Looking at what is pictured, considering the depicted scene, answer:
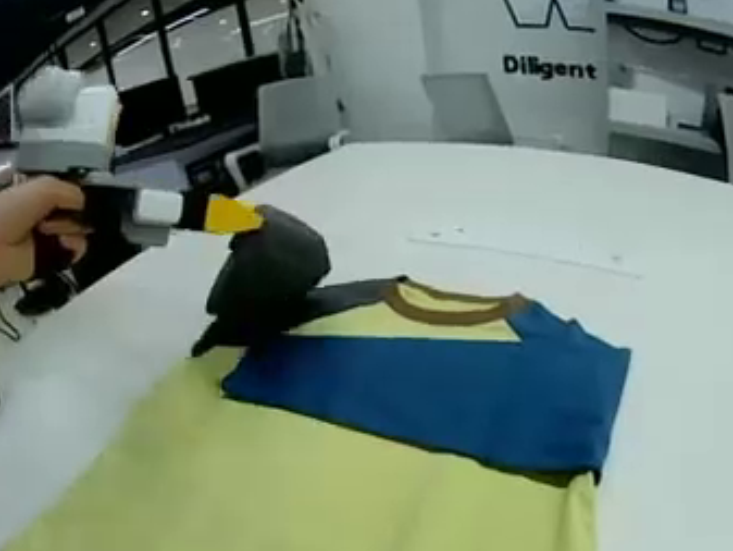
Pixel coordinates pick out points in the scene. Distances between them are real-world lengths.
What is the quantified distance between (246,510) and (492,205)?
0.559 metres

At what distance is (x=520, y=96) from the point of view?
243.3 centimetres

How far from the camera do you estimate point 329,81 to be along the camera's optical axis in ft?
7.866

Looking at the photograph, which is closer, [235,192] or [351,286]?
[351,286]

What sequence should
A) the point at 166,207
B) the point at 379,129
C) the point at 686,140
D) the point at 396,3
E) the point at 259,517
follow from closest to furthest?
the point at 259,517
the point at 166,207
the point at 686,140
the point at 396,3
the point at 379,129

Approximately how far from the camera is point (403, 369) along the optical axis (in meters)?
0.345

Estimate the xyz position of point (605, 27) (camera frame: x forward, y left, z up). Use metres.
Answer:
(1.560, -0.995, 1.122)

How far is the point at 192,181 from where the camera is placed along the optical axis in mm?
2132

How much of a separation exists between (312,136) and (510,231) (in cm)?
191.4

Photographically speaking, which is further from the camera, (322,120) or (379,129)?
(379,129)

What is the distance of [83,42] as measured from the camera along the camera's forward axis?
3953 mm

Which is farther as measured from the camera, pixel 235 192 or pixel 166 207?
pixel 235 192

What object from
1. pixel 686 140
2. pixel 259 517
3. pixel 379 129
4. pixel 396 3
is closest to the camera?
pixel 259 517

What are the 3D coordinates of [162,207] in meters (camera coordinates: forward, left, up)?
(0.288, 0.137, 0.051)

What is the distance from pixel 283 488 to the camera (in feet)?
0.847

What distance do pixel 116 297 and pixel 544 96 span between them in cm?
249.9

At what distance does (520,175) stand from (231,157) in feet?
5.738

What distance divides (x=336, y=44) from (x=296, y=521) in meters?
2.692

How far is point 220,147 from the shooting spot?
7.354 ft

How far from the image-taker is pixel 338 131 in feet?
7.504

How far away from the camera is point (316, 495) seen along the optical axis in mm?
250

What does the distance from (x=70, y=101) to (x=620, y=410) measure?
435mm

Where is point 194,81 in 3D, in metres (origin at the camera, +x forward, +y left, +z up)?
(3.473, 1.403, 1.719)
